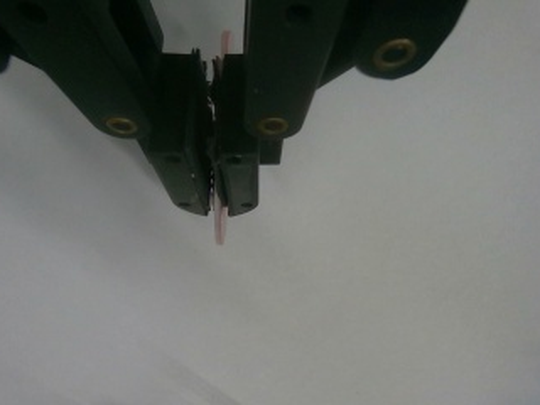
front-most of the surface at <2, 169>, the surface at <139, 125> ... The surface at <139, 125>
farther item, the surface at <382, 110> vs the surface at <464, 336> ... The surface at <464, 336>
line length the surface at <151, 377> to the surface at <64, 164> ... 4.6 in
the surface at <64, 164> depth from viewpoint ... 5.3 in
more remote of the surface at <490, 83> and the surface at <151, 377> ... The surface at <151, 377>
